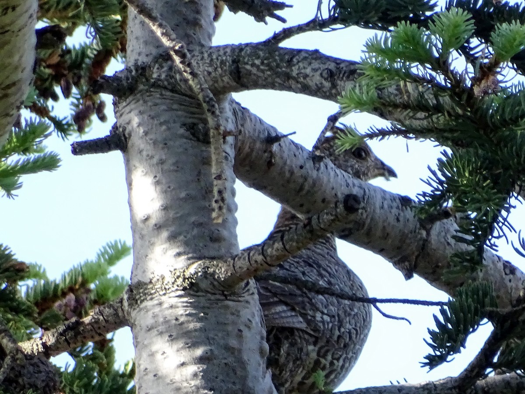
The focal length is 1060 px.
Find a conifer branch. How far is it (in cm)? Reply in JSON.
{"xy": [78, 330], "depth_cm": 88.2}
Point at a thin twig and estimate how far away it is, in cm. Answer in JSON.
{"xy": [344, 294], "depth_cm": 80.6}
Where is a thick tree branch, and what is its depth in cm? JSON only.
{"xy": [291, 75], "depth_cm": 87.0}
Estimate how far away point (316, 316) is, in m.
1.22
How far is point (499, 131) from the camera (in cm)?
68.7
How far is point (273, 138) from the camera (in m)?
1.03
